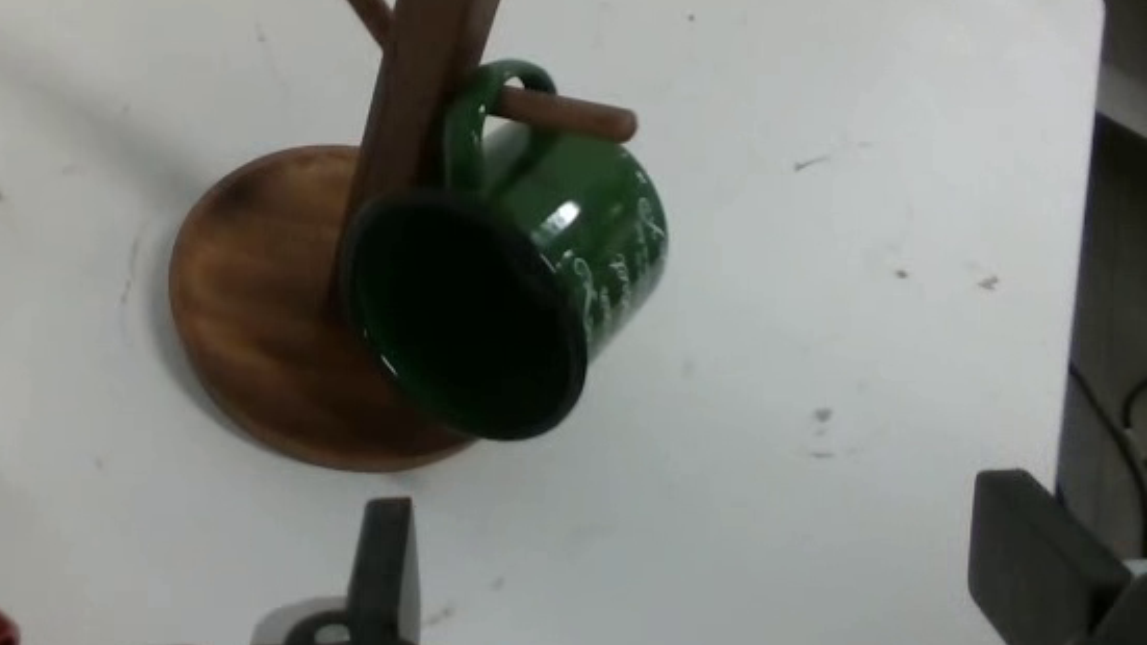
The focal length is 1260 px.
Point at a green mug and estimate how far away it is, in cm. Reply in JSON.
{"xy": [492, 281], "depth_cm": 43.9}
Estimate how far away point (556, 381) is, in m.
0.388
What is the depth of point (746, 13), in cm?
66.4
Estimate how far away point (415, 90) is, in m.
0.380
